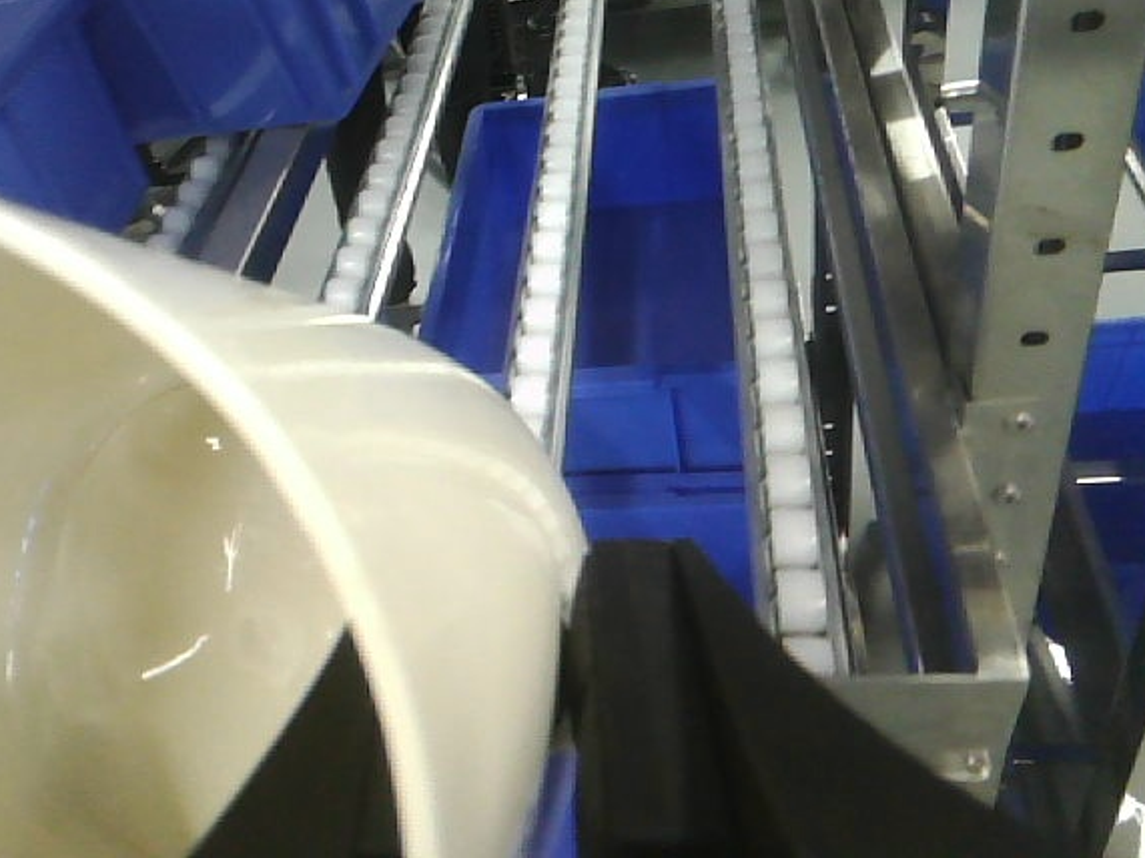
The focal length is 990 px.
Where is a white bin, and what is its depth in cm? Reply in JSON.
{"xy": [195, 560], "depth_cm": 17.0}
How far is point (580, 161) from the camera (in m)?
0.782
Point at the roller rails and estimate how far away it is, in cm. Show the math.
Position in the image: (554, 197)
Edges: (535, 185), (587, 190)
Size in the image = sqrt((587 - 535)**2 + (190 - 185)**2) = 52 px
Real size ~ 4.0 cm
Depth = focal length * real size / size in the image = 990 * 4.0 / 52 = 76.2 cm
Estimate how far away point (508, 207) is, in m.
1.277
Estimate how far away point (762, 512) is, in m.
0.506
